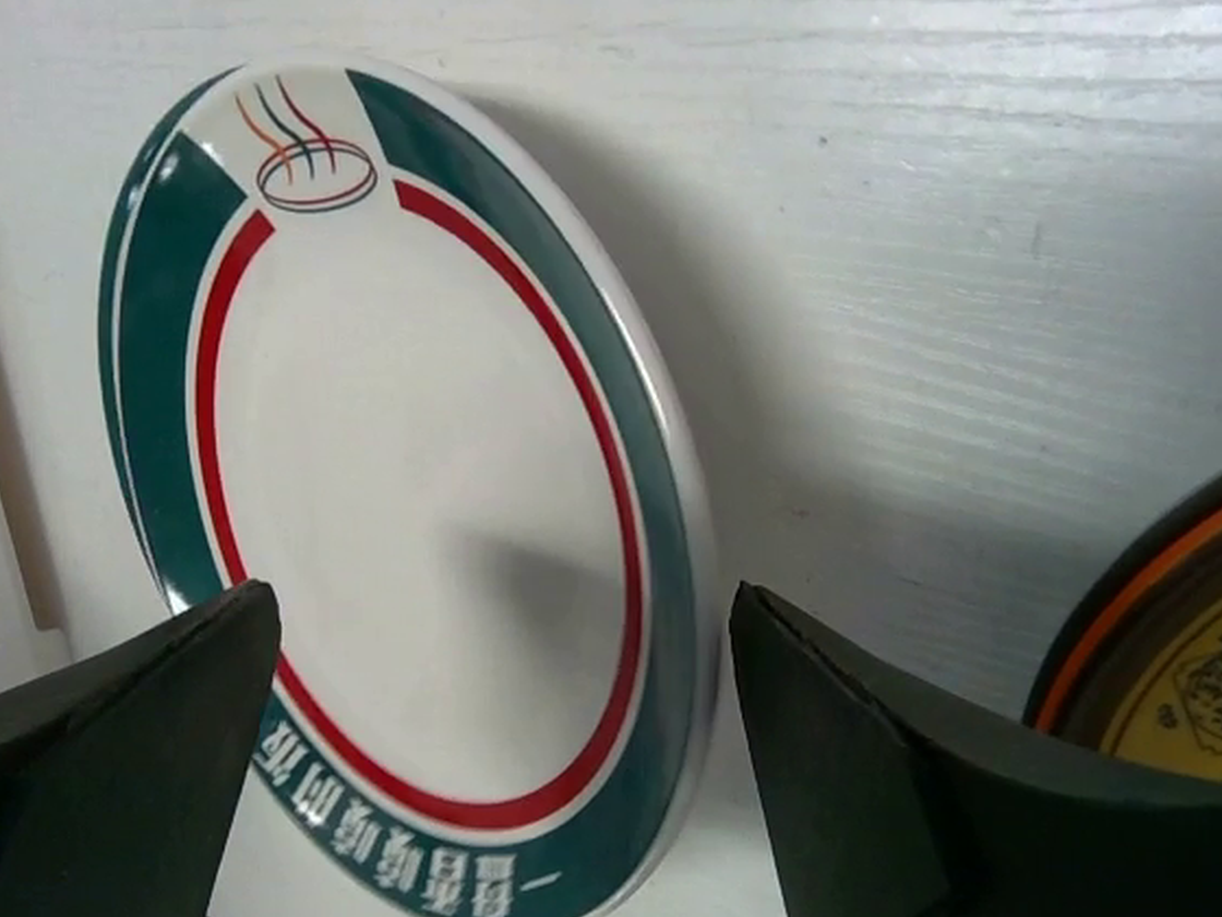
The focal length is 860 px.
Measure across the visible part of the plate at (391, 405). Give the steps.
True span ~ 19.3 cm
Opposite edges: (214, 78), (623, 897)
Span in pixels = sqrt((623 - 214)**2 + (897 - 78)**2) = 915 px
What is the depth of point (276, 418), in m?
0.240
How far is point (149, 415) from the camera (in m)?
0.257
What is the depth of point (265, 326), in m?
0.229
